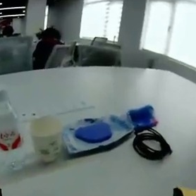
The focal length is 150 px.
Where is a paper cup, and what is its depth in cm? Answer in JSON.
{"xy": [46, 138], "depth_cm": 27.7}
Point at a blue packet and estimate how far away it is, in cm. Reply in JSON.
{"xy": [142, 115], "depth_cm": 49.9}
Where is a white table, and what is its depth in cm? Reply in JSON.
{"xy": [86, 180], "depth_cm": 29.2}
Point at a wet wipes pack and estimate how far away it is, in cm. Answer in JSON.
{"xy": [94, 132], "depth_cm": 41.0}
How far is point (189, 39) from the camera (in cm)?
182.7
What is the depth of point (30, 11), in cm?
429.7
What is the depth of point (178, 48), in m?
2.055
